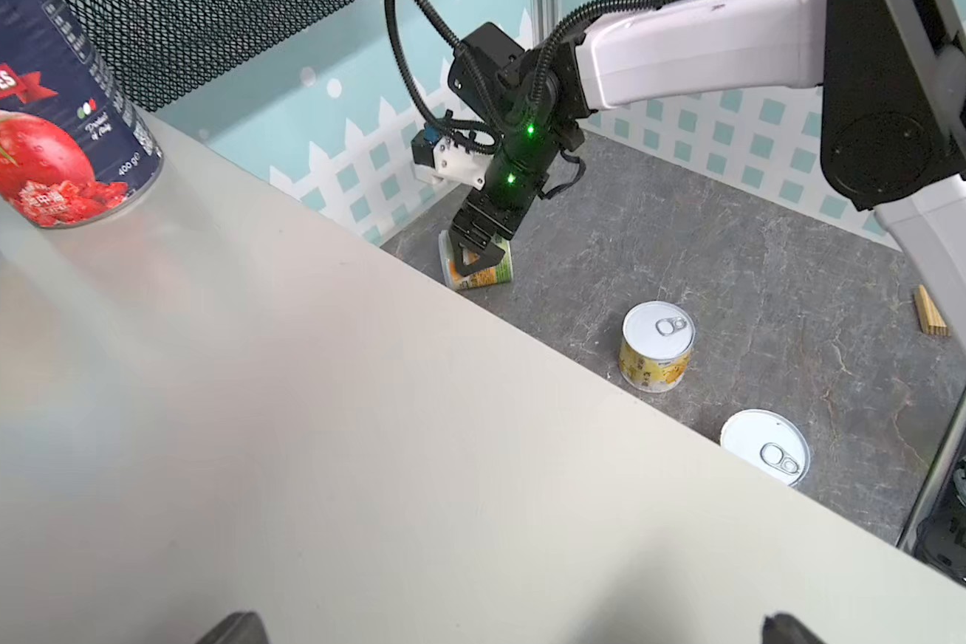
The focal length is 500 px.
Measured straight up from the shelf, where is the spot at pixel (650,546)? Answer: 0.0 cm
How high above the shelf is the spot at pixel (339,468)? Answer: 0.0 cm
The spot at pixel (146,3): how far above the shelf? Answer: 3.1 cm
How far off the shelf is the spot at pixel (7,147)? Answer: 4.1 cm
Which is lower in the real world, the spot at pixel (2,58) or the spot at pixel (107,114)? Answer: the spot at pixel (107,114)
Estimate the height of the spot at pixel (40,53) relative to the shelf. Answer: 6.4 cm
